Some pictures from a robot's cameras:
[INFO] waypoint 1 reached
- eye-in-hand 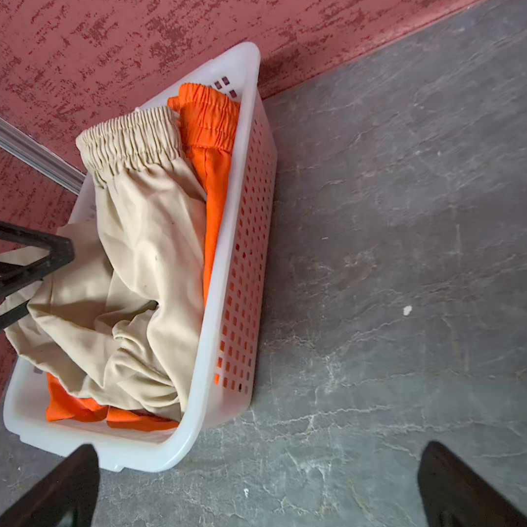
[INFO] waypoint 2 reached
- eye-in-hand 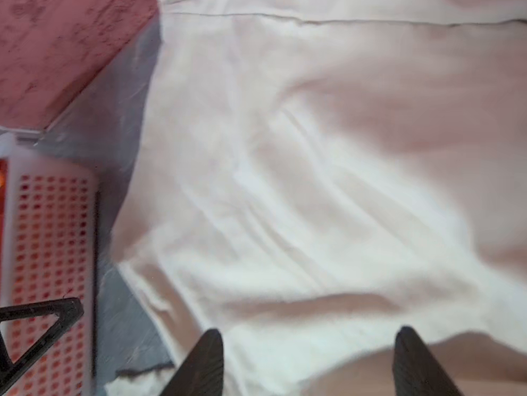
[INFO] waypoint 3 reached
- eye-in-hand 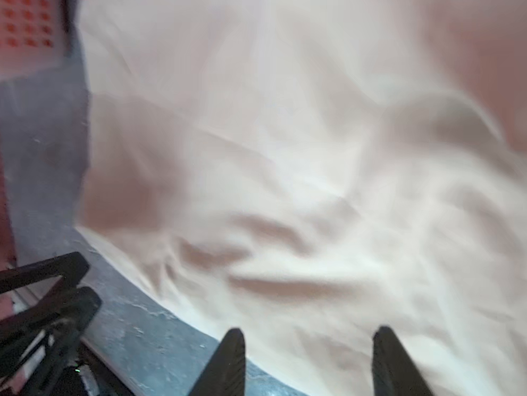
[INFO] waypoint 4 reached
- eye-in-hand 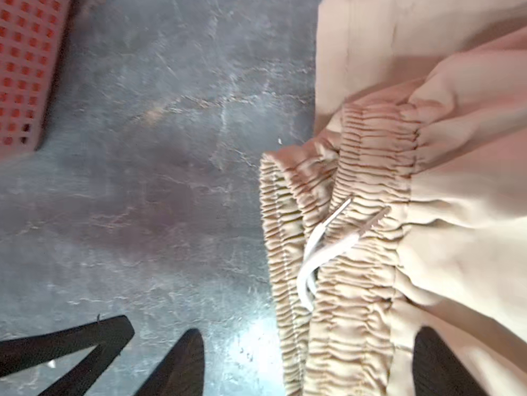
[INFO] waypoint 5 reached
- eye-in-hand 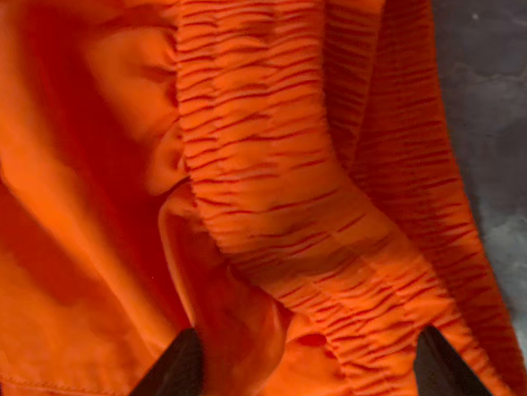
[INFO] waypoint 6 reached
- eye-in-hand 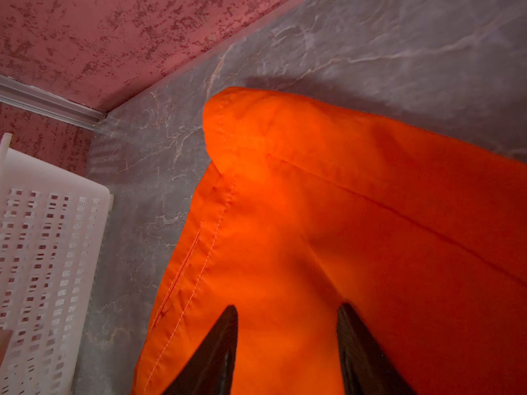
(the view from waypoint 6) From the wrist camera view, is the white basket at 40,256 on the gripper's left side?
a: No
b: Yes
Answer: b
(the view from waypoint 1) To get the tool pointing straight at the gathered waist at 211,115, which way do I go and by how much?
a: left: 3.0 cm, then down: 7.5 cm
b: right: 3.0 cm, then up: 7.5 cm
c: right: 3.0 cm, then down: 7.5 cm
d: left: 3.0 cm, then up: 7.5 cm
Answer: d
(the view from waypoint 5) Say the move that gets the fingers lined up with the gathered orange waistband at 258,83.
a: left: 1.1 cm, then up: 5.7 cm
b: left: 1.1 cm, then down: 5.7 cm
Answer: a
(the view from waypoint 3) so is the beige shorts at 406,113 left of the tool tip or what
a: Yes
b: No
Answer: b
